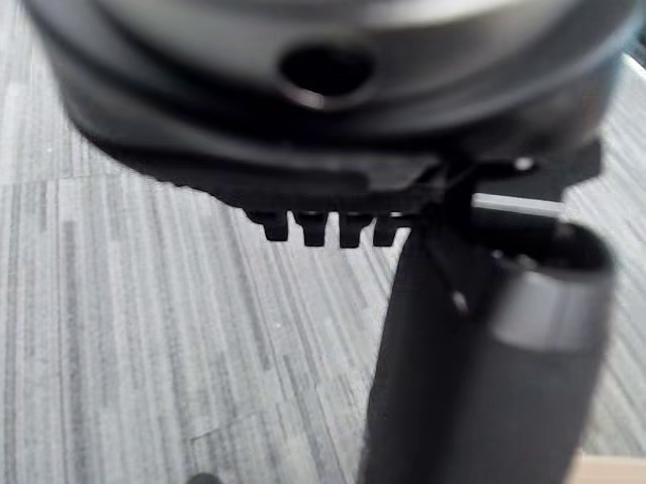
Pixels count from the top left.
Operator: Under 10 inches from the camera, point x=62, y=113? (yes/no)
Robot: no
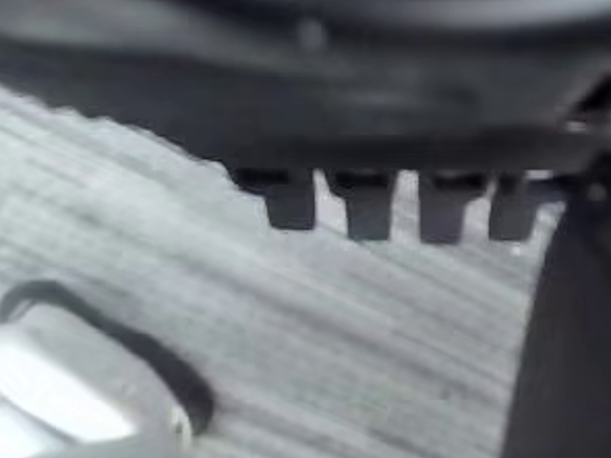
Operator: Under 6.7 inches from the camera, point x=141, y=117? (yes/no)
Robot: yes
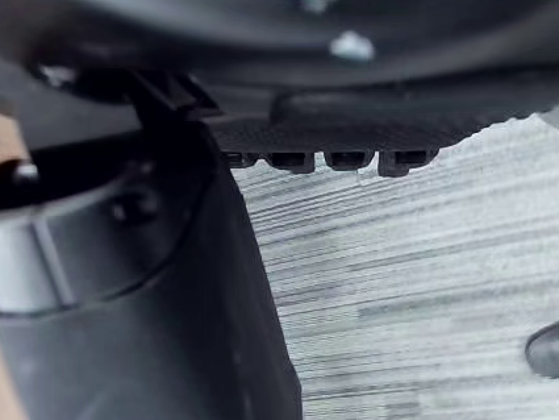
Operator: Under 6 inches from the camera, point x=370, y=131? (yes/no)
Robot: yes
